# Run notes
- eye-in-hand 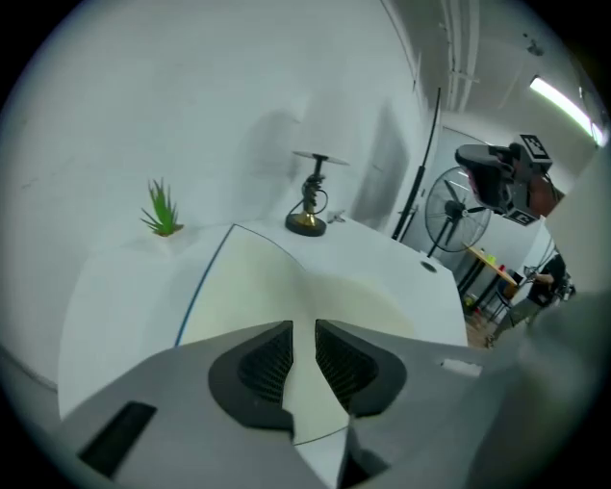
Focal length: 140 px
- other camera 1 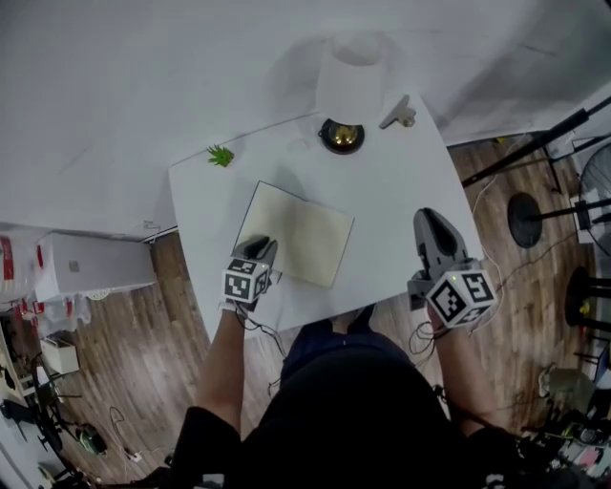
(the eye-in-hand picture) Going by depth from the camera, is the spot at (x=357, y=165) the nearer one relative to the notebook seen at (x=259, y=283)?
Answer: No.
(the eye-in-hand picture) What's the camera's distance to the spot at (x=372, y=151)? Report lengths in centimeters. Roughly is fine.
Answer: 78
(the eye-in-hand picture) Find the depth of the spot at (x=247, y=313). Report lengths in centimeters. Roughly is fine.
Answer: 17
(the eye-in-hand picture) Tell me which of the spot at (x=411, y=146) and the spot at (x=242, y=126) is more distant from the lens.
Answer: spot at (x=411, y=146)
